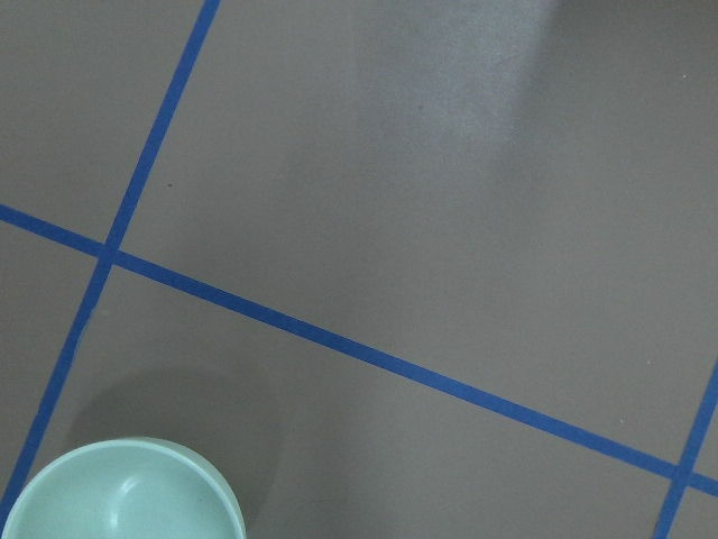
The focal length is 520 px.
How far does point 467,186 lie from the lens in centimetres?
34.1

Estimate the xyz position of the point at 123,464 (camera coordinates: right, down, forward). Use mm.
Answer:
(-143, 119, 313)

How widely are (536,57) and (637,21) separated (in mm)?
72

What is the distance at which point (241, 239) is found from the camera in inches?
13.42

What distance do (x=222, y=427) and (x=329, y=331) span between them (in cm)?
9.3

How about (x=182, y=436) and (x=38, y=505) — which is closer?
(x=38, y=505)

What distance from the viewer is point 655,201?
341 mm

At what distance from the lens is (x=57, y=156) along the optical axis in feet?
1.124

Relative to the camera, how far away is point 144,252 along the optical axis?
1.119 ft

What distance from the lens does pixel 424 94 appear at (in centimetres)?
34.3

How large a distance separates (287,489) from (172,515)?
74 mm

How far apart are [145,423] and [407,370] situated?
17.5 centimetres

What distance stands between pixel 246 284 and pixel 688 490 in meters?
0.319

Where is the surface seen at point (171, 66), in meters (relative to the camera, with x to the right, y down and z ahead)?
(-0.125, -0.134, 0.344)

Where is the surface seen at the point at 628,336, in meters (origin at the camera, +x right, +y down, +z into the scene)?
(0.177, 0.045, 0.339)

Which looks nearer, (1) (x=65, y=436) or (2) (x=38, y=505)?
(2) (x=38, y=505)

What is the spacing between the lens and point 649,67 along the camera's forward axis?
0.343 metres

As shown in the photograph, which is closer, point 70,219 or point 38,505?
point 38,505

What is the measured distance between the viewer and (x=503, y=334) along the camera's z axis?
13.35 inches

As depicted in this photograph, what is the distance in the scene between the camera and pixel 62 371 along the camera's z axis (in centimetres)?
33.9

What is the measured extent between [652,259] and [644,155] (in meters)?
0.069
